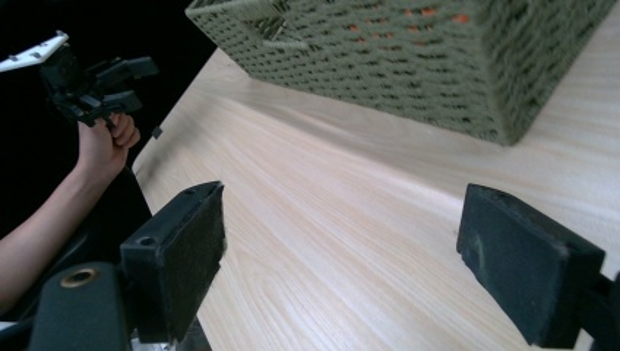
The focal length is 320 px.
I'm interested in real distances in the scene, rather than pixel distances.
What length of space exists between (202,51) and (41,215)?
46.0 cm

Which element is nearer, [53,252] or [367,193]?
[367,193]

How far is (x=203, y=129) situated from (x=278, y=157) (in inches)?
8.41

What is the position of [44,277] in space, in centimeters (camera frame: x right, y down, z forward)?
(-39.2, 15.1, 46.7)

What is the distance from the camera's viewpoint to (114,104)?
41.2 centimetres

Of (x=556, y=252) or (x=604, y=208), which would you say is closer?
(x=556, y=252)

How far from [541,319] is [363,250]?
15.5cm

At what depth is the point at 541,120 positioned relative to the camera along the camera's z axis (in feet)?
0.61

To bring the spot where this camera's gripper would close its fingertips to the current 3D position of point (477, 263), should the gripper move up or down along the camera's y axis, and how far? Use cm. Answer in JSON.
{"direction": "down", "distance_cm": 1.9}

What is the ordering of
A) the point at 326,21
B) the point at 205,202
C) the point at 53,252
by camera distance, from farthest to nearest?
the point at 53,252 → the point at 326,21 → the point at 205,202

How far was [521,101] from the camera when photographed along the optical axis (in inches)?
6.84

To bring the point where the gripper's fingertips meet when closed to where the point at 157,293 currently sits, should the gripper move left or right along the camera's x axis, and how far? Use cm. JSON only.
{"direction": "left", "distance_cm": 4.0}

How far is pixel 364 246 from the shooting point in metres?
0.22

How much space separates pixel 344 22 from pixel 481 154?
0.12 meters

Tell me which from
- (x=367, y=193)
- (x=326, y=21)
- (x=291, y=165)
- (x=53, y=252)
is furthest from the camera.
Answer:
(x=53, y=252)

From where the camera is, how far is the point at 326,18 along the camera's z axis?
0.20 m

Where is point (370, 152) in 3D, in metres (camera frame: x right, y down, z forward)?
(0.050, -0.018, 0.259)

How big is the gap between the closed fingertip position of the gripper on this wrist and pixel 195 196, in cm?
4.8

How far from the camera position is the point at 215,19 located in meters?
0.34

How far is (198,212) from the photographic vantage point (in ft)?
0.26

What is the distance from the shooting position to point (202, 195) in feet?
0.29

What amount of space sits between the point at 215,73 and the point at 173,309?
579mm

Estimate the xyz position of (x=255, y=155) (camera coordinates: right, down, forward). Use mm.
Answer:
(-62, -23, 366)

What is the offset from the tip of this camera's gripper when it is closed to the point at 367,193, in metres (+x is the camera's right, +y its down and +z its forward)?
(0.035, 0.007, 0.128)

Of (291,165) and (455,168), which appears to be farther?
(291,165)

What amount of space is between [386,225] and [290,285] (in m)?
0.09

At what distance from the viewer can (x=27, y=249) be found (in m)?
0.46
